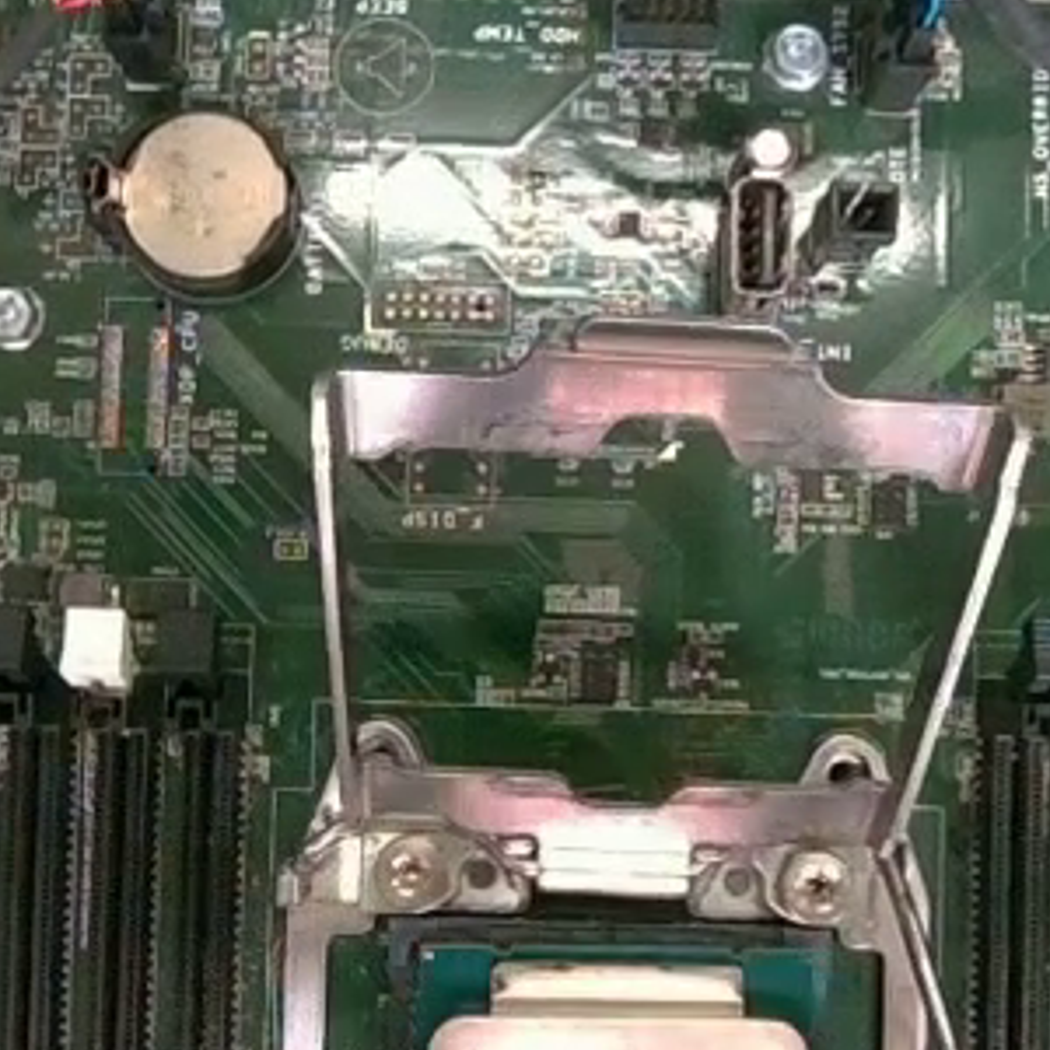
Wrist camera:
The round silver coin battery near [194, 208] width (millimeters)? 22 millimeters
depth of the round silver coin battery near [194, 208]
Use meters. 0.163 meters
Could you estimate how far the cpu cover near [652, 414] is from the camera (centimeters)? 16.5 centimeters
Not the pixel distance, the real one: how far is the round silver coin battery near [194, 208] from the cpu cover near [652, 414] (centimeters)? 5.9 centimeters
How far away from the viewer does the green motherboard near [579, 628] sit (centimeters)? 16.6 centimeters
